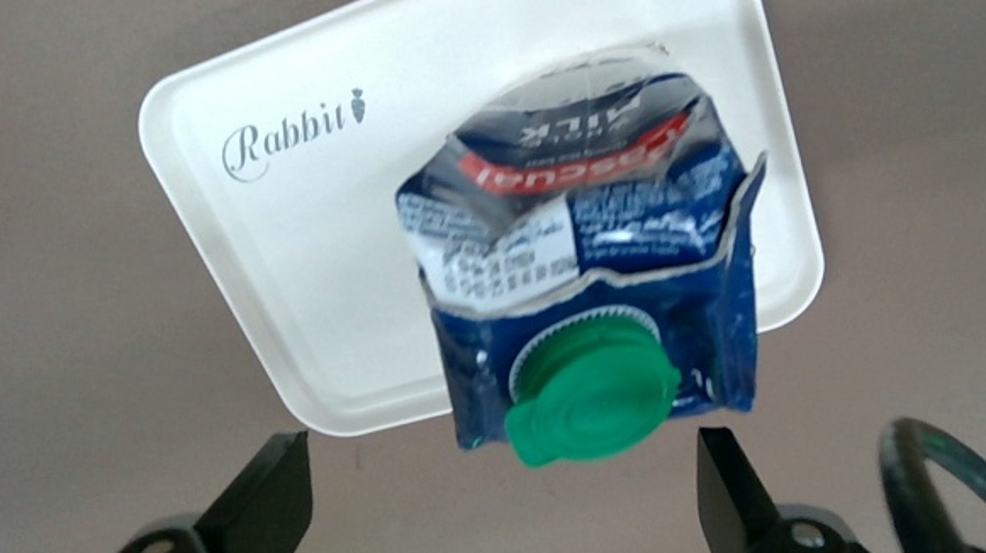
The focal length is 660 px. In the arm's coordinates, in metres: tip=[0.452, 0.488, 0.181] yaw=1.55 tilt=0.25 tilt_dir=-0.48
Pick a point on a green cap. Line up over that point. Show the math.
Green cap: at (591, 402)
Where the gripper would land: (561, 204)
Offset right in the picture ≈ 0.022 m
Offset up in the picture ≈ 0.036 m, after correcting for the viewing angle (in raw pixels, the point is below the landing spot)
Picture right, in the arm's axes = (cos(yaw), sin(yaw)) = (cos(1.55), sin(1.55)) = (0.021, 1.000)
Picture up, in the arm's axes = (-sin(yaw), cos(yaw)) = (-1.000, 0.021)
Move = offset right × picture right + offset up × picture up = 0.022 × (0.021, 1.000) + 0.036 × (-1.000, 0.021) = (-0.036, 0.023) m
New position = tip + move = (0.452, 0.488) + (-0.036, 0.023) = (0.416, 0.511) m
Length of the move = √((-0.036)² + 0.023²) = 0.043 m
Already lined up (within 0.02 m)? 0.043 ≥ 0.02, so no
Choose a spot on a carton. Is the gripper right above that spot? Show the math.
Carton: at (577, 243)
Where the gripper would land: (561, 204)
Offset right in the picture ≈ 0.020 m
Offset up in the picture ≈ 0.064 m, after correcting for the viewing angle (in raw pixels, the point is below the landing spot)
Picture right, in the arm's axes = (cos(yaw), sin(yaw)) = (cos(1.55), sin(1.55)) = (0.021, 1.000)
Picture up, in the arm's axes = (-sin(yaw), cos(yaw)) = (-1.000, 0.021)
Move = offset right × picture right + offset up × picture up = 0.020 × (0.021, 1.000) + 0.064 × (-1.000, 0.021) = (-0.064, 0.021) m
New position = tip + move = (0.452, 0.488) + (-0.064, 0.021) = (0.388, 0.509) m
Length of the move = √((-0.064)² + 0.021²) = 0.067 m
Lined up (within 0.02 m)? 0.067 ≥ 0.02, so no
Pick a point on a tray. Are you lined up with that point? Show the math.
Tray: at (324, 217)
Where the gripper would land: (561, 204)
Offset right in the picture ≈ -0.121 m
Offset up in the picture ≈ -0.008 m
Picture right, in the arm's axes = (cos(yaw), sin(yaw)) = (cos(1.55), sin(1.55)) = (0.021, 1.000)
Picture up, in the arm's axes = (-sin(yaw), cos(yaw)) = (-1.000, 0.021)
Move = offset right × picture right + offset up × picture up = -0.121 × (0.021, 1.000) + (-0.008) × (-1.000, 0.021) = (0.005, -0.121) m
New position = tip + move = (0.452, 0.488) + (0.005, -0.121) = (0.457, 0.367) m
Length of the move = √(0.005² + (-0.121)²) = 0.121 m
Lined up (within 0.02 m)? 0.121 ≥ 0.02, so no
